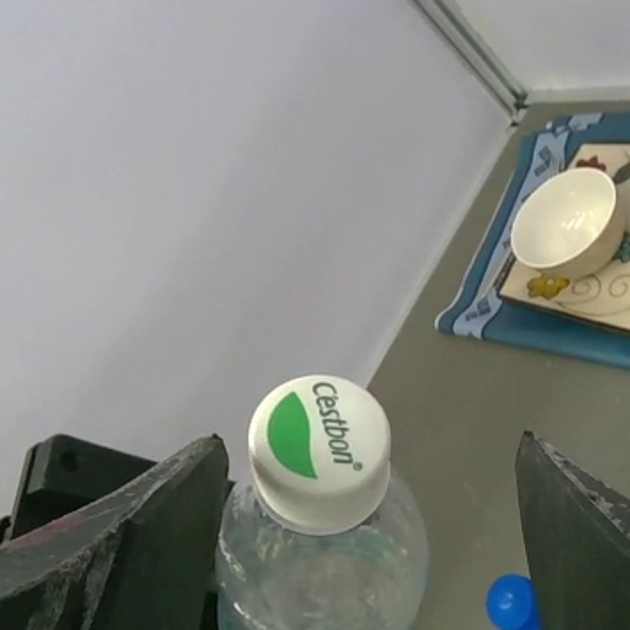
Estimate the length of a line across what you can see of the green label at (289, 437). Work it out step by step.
True size: about 1.8 cm
Edge pixels: (284, 399), (294, 473)
Size in the image = sqrt((294 - 284)^2 + (473 - 399)^2) = 75 px
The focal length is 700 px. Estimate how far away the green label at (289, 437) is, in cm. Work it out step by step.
Distance = focal length * true size / size in the image = 700 * 1.8 / 75 = 16.8 cm
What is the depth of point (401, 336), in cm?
89.9
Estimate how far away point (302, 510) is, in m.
0.16
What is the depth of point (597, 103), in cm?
85.6
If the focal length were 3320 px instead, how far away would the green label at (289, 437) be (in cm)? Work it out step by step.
Distance = focal length * true size / size in the image = 3320 * 1.8 / 75 = 79.7 cm
